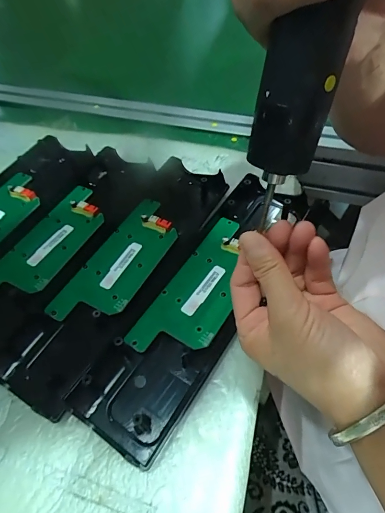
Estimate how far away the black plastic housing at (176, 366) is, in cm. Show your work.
Edges: (303, 193), (125, 459)
Real size ≈ 25.1 cm
Size in the image = √((303 - 125)² + (459 - 193)²) = 320 px
Focal length ≈ 340 px
Depth = focal length · real size / size in the image = 340 · 25.1 / 320 = 26.7 cm
